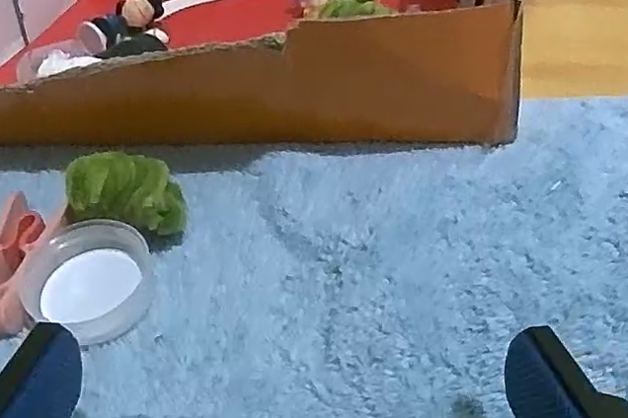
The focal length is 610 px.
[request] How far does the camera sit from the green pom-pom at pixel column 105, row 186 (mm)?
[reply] Roughly 181 mm
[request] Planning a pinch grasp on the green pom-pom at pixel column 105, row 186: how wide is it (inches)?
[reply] Roughly 0.8 in
